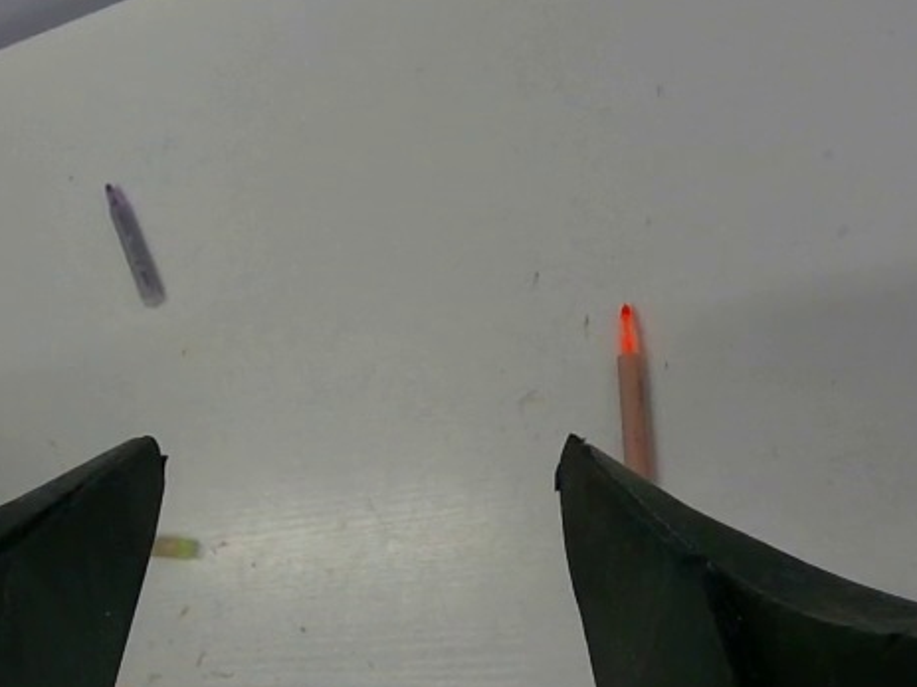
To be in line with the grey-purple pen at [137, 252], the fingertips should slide 16 centimeters to the left.
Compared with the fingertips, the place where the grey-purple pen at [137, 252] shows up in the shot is higher.
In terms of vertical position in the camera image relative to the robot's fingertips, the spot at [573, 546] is further down.
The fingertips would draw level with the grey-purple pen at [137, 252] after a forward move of 29 centimeters.
